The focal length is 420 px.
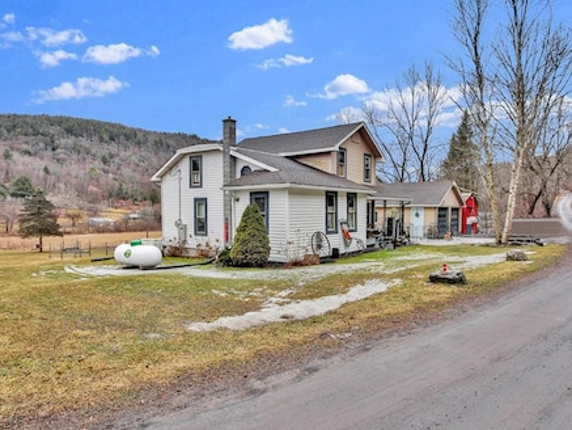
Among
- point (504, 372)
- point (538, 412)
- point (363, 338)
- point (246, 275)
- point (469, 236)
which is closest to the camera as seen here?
point (538, 412)

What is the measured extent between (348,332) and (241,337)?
66.9 inches

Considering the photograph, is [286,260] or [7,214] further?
[7,214]

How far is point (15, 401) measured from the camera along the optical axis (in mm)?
4420

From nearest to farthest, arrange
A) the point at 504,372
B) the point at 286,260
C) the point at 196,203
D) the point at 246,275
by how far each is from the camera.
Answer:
the point at 504,372 < the point at 246,275 < the point at 286,260 < the point at 196,203

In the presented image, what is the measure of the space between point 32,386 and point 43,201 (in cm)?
3653

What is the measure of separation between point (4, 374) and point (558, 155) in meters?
50.9

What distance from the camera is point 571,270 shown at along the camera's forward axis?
12.5 meters

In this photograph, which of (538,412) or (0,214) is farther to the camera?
(0,214)

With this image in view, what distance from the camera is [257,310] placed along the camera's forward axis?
8.49m

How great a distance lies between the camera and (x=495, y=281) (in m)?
11.1

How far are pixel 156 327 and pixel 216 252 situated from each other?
1059cm

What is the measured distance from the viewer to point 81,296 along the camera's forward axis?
32.4 ft

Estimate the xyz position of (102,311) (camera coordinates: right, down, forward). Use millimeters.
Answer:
(-3557, 1856, 8412)

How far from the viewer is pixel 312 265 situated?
608 inches

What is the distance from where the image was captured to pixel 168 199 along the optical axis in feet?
66.3

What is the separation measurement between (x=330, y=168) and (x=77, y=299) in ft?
42.2

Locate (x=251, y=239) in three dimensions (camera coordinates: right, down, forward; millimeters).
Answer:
(-1185, 827, 14890)

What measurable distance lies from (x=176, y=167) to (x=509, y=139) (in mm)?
17529

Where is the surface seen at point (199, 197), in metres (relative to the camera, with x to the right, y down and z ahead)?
(-3.80, -0.80, 18.72)

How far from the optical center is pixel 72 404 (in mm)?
4363

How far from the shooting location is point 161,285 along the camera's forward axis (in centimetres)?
1135

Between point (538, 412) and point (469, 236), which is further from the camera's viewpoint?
point (469, 236)
